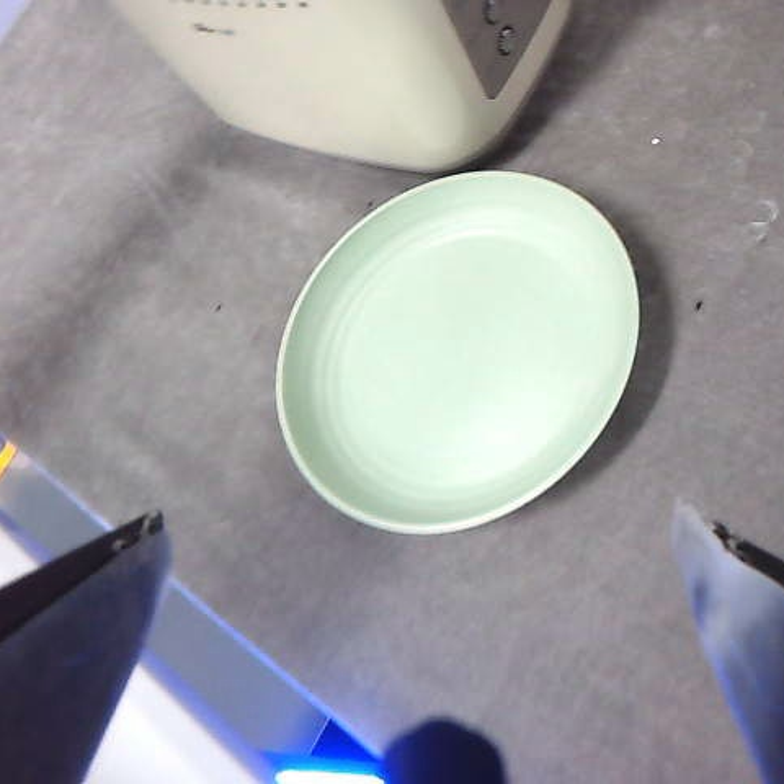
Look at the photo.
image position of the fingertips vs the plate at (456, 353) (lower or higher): Lower
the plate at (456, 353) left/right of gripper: Right
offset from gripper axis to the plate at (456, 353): Right: 0.015 meters, then down: 0.051 meters
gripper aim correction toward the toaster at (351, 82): Left: 0.038 meters, then up: 0.082 meters
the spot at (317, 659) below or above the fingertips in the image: Below
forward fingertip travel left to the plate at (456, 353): 0.256 meters
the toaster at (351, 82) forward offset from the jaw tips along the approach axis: 0.285 meters
